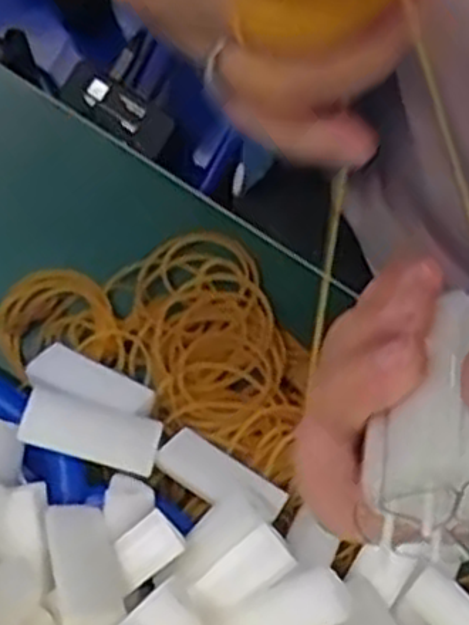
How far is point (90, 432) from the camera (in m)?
0.32
